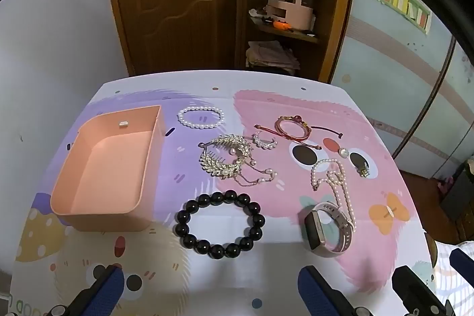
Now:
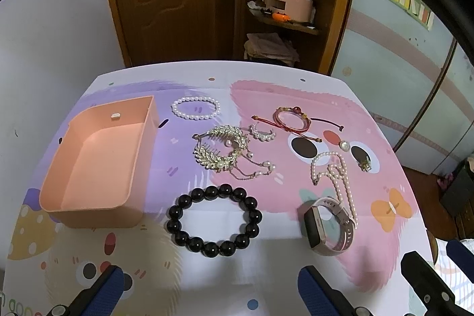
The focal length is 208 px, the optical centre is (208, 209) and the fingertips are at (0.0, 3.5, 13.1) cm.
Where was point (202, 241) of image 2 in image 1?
[209, 243]
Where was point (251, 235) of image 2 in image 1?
[255, 238]
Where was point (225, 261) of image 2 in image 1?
[229, 263]
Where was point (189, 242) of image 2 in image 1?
[197, 245]
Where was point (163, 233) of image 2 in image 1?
[171, 236]
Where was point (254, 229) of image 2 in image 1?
[258, 233]
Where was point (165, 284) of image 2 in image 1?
[173, 285]
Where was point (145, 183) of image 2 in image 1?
[153, 189]
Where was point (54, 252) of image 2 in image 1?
[63, 254]
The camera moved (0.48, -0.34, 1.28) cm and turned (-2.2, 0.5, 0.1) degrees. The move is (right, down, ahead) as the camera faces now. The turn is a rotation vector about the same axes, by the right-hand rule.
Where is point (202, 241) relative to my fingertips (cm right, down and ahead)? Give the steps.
In image 1: (209, 243)
Lens distortion: small
Without the rotation = (209, 243) rotated by (2.2, -0.5, -0.1) degrees = (207, 235)
Parallax in y = 235 - 241 = -6 px, too small to triangulate
Estimated depth ≈ 20.1 cm
Right of the camera = (x - centre x) × depth / focal length = (202 - 208) × 20.1 / 208 = -0.6 cm
Down from the camera = (y - centre y) × depth / focal length = (241 - 209) × 20.1 / 208 = 3.1 cm
From the fingertips = (right, down, depth) - fingertips = (-0.6, 3.1, 20.1) - (0.0, 3.5, 13.1) = (-0.6, -0.4, 7.0) cm
Between the fingers? no
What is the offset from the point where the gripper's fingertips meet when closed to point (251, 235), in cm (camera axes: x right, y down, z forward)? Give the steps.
In image 1: (255, 238)
Lens distortion: small
Without the rotation = (255, 238) rotated by (2.2, -0.5, -0.1) degrees = (253, 230)
Parallax in y = 230 - 235 = -5 px, too small to triangulate
Estimated depth ≈ 20.3 cm
Right of the camera = (x - centre x) × depth / focal length = (251 - 208) × 20.3 / 208 = 4.2 cm
Down from the camera = (y - centre y) × depth / focal length = (235 - 209) × 20.3 / 208 = 2.5 cm
From the fingertips = (right, down, depth) - fingertips = (4.2, 2.5, 20.3) - (0.0, 3.5, 13.1) = (4.2, -1.0, 7.2) cm
Between the fingers? no
